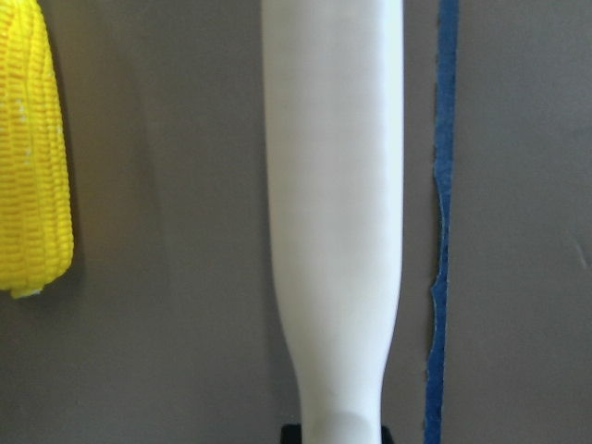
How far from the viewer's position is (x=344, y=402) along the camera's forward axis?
0.376 feet

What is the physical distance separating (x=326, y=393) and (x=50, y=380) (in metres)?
0.25

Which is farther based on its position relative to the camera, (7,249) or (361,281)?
(7,249)

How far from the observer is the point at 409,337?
257 millimetres

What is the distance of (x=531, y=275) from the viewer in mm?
243

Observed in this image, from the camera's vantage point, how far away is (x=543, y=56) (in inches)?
8.72

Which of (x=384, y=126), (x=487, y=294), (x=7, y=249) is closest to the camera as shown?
(x=384, y=126)

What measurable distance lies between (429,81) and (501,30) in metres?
0.04

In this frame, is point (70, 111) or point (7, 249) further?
point (70, 111)

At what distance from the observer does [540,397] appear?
255 millimetres

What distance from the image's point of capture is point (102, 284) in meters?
0.27

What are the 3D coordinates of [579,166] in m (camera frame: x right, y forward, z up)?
(0.152, 0.229, 0.029)

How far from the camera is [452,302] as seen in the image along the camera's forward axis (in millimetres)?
250

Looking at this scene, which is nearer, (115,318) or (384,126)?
(384,126)

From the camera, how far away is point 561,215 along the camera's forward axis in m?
0.23

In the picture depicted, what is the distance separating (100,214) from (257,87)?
124 mm

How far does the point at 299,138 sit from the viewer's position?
11.0 cm

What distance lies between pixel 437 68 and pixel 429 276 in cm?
11.5

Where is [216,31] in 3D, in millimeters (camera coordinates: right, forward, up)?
(-44, 236, 104)

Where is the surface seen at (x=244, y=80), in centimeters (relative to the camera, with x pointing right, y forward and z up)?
(-2.9, 23.9, 7.9)

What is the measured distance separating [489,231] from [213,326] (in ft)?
0.57

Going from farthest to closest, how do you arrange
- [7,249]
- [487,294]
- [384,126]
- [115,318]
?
1. [115,318]
2. [487,294]
3. [7,249]
4. [384,126]

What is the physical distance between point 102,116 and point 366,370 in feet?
0.71
